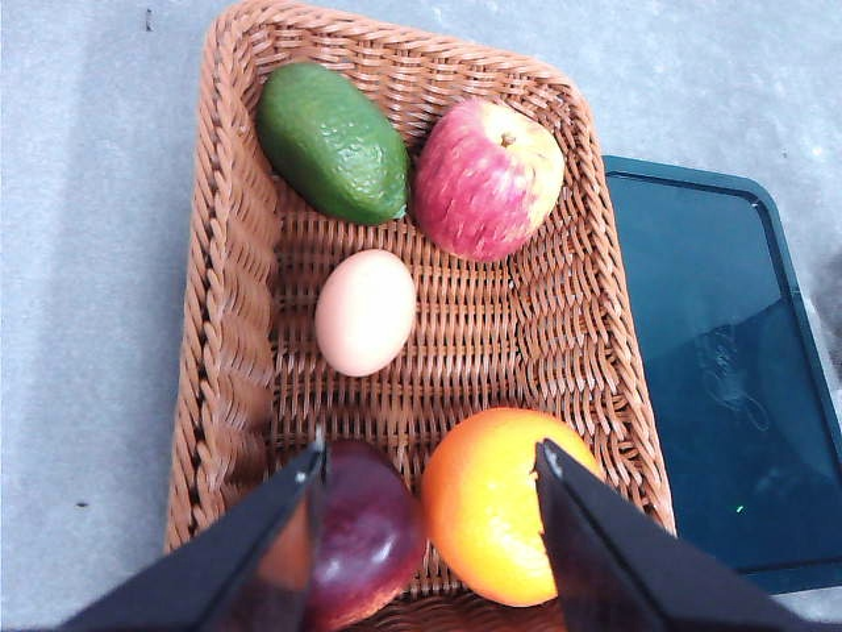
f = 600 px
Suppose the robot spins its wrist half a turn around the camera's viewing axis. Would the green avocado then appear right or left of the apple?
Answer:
Right
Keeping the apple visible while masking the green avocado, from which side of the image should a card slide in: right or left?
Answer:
Left
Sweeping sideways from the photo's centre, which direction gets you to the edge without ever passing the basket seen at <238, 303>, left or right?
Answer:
Right
